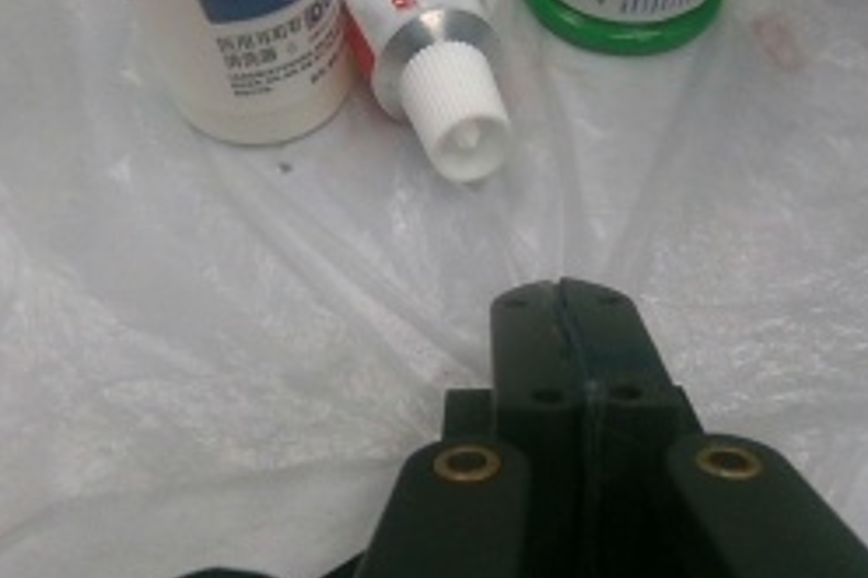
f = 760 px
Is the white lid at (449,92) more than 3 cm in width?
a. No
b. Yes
a. No
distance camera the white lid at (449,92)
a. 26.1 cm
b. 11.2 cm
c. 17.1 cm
b. 11.2 cm
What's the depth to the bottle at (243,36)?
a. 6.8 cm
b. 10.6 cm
b. 10.6 cm
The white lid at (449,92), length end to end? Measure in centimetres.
2.0 cm
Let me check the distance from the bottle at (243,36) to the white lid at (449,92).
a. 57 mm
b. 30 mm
b. 30 mm
